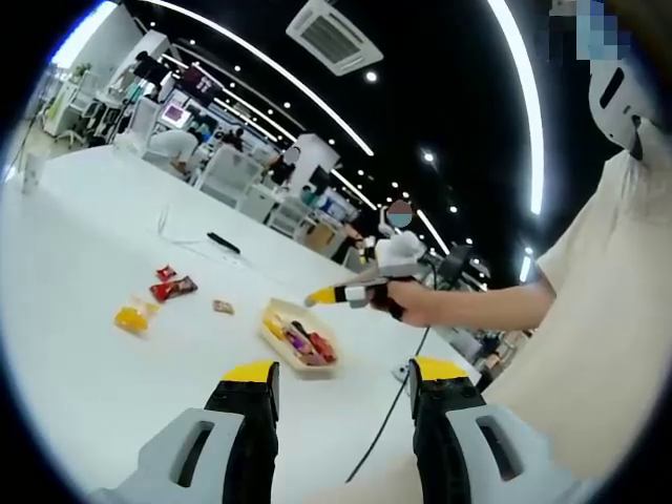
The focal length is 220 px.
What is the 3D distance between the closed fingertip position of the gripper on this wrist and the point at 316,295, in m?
0.248

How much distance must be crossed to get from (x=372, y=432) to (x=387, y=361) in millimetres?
339

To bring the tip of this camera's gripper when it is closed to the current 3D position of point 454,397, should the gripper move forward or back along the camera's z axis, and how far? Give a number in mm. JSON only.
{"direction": "back", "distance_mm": 60}

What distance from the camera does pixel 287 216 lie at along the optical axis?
3.120 metres

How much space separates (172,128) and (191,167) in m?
0.786

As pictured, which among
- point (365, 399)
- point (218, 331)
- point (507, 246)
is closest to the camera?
point (218, 331)

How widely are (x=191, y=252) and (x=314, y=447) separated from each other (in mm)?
481

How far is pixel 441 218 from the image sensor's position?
5.043 m

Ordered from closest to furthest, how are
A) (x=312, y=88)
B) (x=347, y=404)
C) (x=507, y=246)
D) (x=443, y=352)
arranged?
(x=347, y=404)
(x=443, y=352)
(x=312, y=88)
(x=507, y=246)

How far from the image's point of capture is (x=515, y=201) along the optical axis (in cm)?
280.3

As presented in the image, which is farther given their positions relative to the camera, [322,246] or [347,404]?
[322,246]

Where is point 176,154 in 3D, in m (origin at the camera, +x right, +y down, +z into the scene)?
(-1.478, -0.927, 1.452)

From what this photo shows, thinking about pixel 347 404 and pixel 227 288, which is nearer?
pixel 347 404

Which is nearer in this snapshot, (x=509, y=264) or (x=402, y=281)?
(x=402, y=281)

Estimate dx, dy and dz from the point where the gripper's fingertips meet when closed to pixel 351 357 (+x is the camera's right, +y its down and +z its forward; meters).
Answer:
(0.030, 0.206, 0.407)

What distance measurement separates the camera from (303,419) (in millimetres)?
264

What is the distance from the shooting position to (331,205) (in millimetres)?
5263

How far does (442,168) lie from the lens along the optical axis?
141.47 inches

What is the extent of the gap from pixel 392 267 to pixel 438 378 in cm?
27.8

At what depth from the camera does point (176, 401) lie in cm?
15.9

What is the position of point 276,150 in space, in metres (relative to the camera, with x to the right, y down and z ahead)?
(-1.624, -2.720, 5.060)

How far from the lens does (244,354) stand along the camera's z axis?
31.4cm

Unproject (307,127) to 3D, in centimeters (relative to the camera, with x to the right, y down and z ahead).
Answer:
(-86.4, -336.7, 504.2)

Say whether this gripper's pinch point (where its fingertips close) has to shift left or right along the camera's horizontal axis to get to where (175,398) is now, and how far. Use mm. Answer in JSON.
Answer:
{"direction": "left", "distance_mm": 184}

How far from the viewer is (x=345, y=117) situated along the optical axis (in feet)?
12.455

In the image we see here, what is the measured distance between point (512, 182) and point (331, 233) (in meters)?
3.627

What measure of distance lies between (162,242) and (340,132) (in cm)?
544.2
